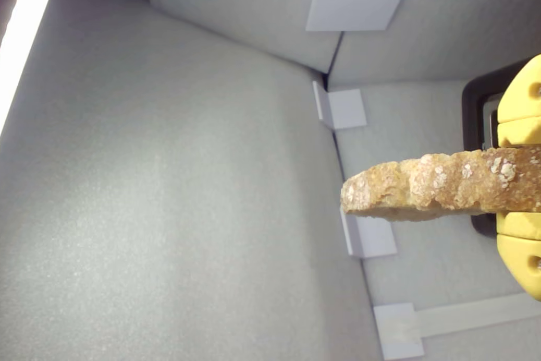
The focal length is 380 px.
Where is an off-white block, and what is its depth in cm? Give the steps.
Location: (348, 9)
Opposite edges: (310, 9), (395, 9)
Span in the image = 395 - 310 = 85 px
Physical span ≈ 13.5 cm
Depth = focal length · physical span / span in the image = 380 · 13.5 / 85 = 60.4 cm
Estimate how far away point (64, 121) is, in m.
0.475
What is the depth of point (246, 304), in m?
0.495
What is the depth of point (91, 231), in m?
0.445
